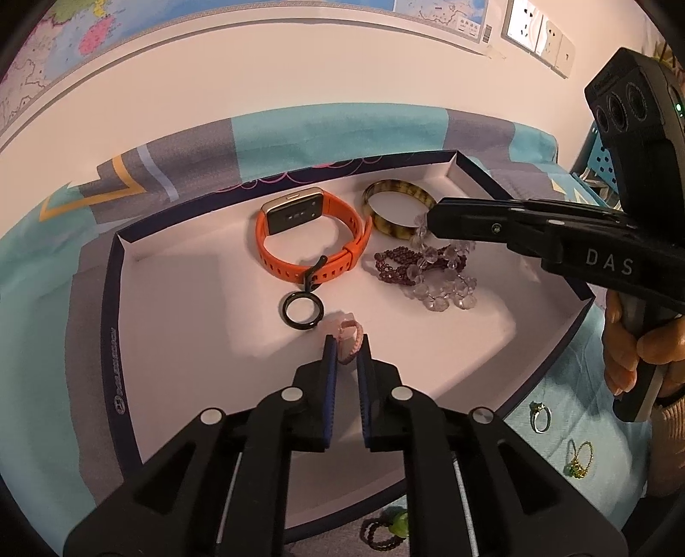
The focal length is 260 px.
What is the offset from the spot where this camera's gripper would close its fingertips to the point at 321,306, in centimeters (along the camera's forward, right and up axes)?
(1.0, -1.2, 1.8)

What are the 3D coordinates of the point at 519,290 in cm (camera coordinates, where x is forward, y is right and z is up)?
(16.6, 13.1, -1.1)

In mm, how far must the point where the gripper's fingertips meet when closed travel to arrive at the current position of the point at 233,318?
61

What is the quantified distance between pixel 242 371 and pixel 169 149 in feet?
0.656

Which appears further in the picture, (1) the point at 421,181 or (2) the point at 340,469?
(1) the point at 421,181

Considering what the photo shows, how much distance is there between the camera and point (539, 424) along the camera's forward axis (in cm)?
10.9

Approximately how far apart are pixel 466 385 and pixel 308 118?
25.1 cm

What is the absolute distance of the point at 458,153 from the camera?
21.8 centimetres

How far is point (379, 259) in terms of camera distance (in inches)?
6.38

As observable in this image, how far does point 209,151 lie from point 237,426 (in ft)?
0.732

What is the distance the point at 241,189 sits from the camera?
0.158m

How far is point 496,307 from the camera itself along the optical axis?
0.155 m

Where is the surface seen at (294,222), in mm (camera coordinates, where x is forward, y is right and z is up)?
(171, -33, 36)

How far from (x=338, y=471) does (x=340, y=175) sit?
0.187 meters

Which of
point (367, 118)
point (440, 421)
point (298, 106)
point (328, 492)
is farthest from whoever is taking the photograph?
point (367, 118)

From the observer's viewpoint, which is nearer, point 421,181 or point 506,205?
point 506,205

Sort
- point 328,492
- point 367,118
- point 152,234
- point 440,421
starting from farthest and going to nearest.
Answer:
point 367,118 → point 152,234 → point 328,492 → point 440,421

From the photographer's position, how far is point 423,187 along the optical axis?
0.221 metres

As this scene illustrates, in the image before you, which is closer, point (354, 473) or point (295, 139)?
point (354, 473)

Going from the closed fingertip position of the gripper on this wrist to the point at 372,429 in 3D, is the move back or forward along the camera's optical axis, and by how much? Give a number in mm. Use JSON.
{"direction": "back", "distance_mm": 66}

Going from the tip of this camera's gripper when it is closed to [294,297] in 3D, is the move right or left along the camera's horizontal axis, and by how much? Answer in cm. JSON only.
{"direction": "left", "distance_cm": 2.7}

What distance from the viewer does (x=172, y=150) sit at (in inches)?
6.99

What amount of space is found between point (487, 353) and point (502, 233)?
0.074 m

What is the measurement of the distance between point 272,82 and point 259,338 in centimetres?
21.9

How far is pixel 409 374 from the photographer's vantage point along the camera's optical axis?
4.96 inches

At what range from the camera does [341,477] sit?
0.308 ft

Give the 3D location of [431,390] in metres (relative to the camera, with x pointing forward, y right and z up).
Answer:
(0.122, 0.045, -0.059)
